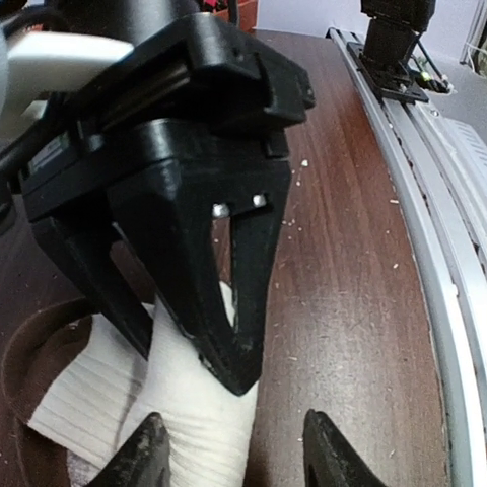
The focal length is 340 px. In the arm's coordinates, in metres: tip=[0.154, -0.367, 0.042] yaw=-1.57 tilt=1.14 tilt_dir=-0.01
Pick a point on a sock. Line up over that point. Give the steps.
Sock: at (182, 416)
Spot straight below the gripper: (234, 429)
Error right in the picture ≈ -0.016 m
Error up in the picture ≈ 0.003 m
Picture right, in the arm's axes = (cos(yaw), sin(yaw)) = (cos(-1.57), sin(-1.57)) = (0.001, -1.000)
Picture up, in the arm's axes = (-sin(yaw), cos(yaw)) = (1.000, 0.001)
Move = error right * picture right + error up * picture up = -0.016 * (0.001, -1.000) + 0.003 * (1.000, 0.001) = (0.003, 0.016) m
New position = tip + move = (0.154, -0.367) + (0.003, 0.016) = (0.157, -0.351) m
Distance to move = sqrt(0.003^2 + 0.016^2) = 0.016 m
Lined up before the move (within 0.02 m)? 0.016 < 0.02, so yes
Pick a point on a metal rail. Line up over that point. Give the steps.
Metal rail: at (466, 254)
Spot straight below the gripper: (234, 429)
Error right in the picture ≈ 0.149 m
Error up in the picture ≈ 0.101 m
Picture right, in the arm's axes = (cos(yaw), sin(yaw)) = (cos(-1.57), sin(-1.57)) = (0.001, -1.000)
Picture up, in the arm's axes = (-sin(yaw), cos(yaw)) = (1.000, 0.001)
Move = error right * picture right + error up * picture up = 0.149 * (0.001, -1.000) + 0.101 * (1.000, 0.001) = (0.101, -0.149) m
New position = tip + move = (0.154, -0.367) + (0.101, -0.149) = (0.255, -0.516) m
Distance to move = sqrt(0.101^2 + (-0.149)^2) = 0.180 m
Lined up before the move (within 0.02 m)? 0.180 >= 0.02, so no
